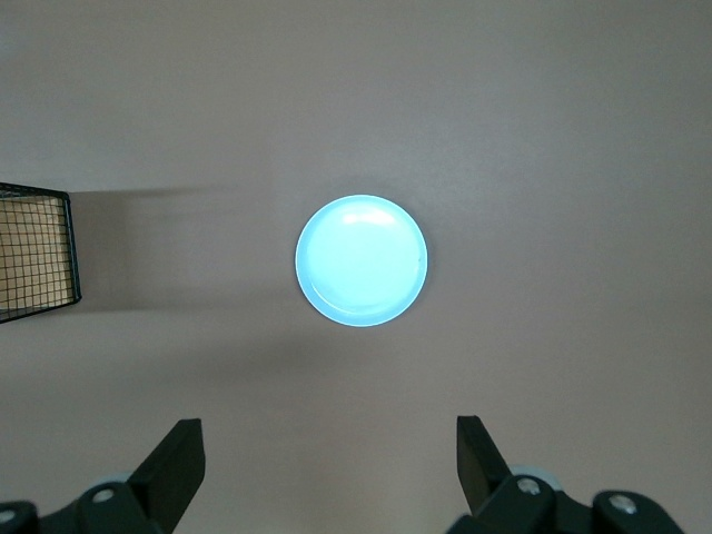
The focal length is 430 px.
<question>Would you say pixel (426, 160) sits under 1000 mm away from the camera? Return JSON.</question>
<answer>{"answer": true}</answer>
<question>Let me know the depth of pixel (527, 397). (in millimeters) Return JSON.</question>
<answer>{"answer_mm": 637}</answer>
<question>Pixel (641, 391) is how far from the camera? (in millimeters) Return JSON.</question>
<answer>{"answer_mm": 637}</answer>
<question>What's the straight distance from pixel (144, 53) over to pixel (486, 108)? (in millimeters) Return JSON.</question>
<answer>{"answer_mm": 477}</answer>
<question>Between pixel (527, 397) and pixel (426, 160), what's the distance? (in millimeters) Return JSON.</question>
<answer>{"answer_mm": 379}</answer>
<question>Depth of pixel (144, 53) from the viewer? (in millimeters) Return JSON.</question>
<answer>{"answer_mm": 584}</answer>
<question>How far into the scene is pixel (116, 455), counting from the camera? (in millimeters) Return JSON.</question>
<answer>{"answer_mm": 642}</answer>
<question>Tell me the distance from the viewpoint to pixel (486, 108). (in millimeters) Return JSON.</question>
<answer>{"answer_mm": 594}</answer>
